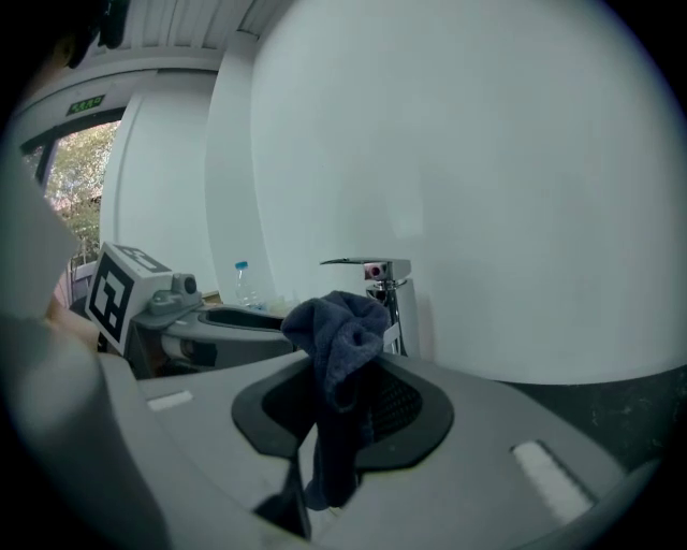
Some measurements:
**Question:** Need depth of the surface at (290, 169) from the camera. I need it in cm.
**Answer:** approximately 37.2 cm

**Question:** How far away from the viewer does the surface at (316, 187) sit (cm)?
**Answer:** approximately 31.8 cm

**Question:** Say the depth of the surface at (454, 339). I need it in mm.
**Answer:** approximately 190 mm

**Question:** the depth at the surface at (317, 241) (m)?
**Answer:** approximately 0.352 m

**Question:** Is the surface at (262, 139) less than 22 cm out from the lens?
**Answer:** no

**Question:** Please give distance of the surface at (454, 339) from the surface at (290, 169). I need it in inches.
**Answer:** approximately 19.8 in

